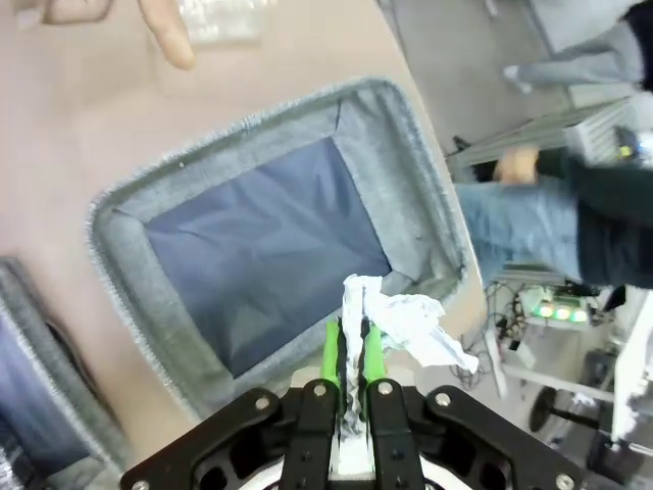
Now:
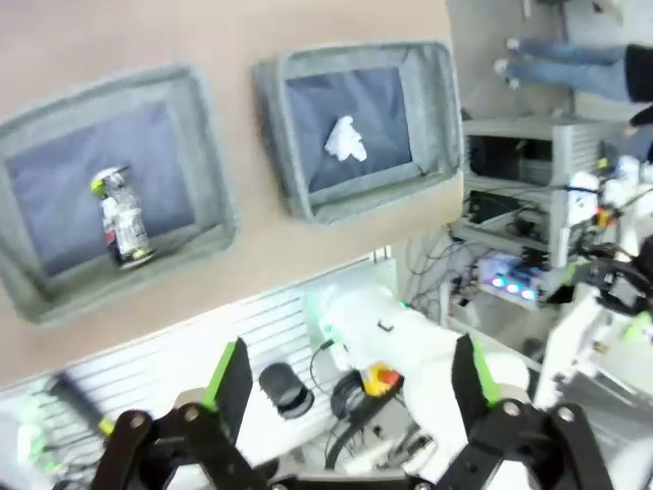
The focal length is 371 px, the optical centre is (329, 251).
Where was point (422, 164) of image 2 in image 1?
[410, 270]
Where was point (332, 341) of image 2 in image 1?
out of view
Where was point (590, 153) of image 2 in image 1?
[610, 145]
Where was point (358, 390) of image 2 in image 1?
out of view
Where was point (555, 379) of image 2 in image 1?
[629, 402]
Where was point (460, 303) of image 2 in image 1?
[511, 347]
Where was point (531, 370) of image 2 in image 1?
[598, 400]
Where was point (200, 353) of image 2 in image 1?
out of view
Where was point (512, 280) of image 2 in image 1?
[560, 304]
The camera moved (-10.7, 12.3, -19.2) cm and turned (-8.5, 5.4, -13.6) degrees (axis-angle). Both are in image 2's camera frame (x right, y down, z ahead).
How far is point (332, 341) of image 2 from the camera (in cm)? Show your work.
Match in image 1: out of view, so can't triangulate
Estimated depth ≈ 75.7 cm
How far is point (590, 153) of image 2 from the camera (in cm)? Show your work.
Match in image 1: (610, 145)
Lens distortion: too large to triangulate
Estimated depth ≈ 136.7 cm
